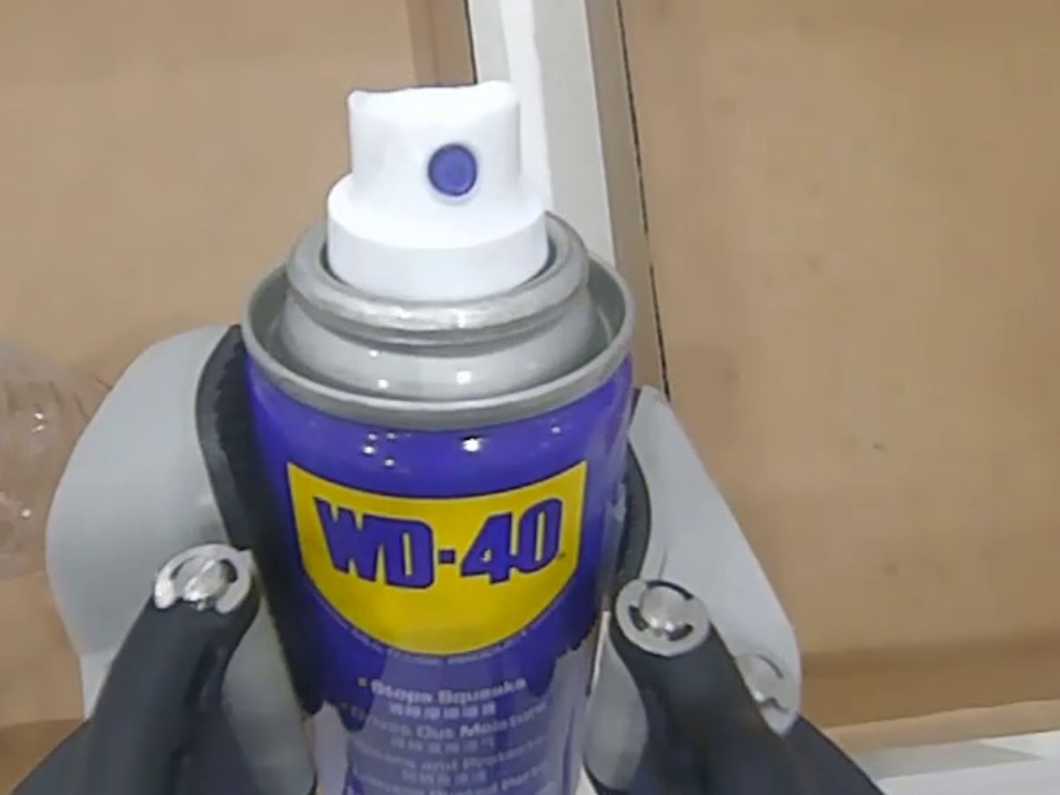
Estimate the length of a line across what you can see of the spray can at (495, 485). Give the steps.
Physical size ≈ 4.4 cm
Edge pixels: (265, 503), (626, 476)
Apparent size = √((626 − 265)² + (503 − 476)²) = 362 px
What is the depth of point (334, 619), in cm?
10.6
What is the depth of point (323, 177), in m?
0.299
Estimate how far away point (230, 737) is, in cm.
9.2
